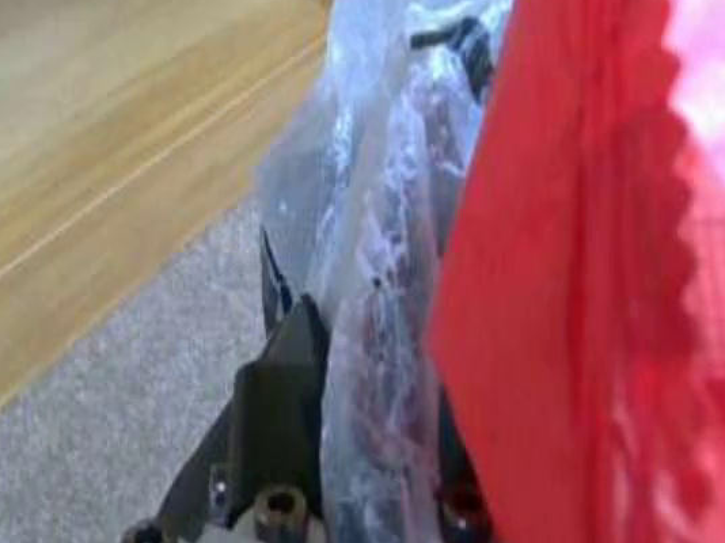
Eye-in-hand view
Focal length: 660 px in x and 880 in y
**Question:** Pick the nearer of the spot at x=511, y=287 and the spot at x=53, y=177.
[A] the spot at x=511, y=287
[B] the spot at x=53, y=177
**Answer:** [A]

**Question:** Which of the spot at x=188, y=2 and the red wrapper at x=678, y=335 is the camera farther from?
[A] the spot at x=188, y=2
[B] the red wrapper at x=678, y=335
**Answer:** [A]

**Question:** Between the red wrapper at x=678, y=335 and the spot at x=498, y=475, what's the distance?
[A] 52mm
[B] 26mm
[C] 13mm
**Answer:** [B]

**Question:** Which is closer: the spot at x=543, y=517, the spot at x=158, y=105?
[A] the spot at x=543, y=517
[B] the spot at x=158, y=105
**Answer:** [A]

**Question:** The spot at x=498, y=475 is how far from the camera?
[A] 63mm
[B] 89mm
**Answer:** [B]

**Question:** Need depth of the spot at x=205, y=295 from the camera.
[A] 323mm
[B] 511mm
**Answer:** [B]

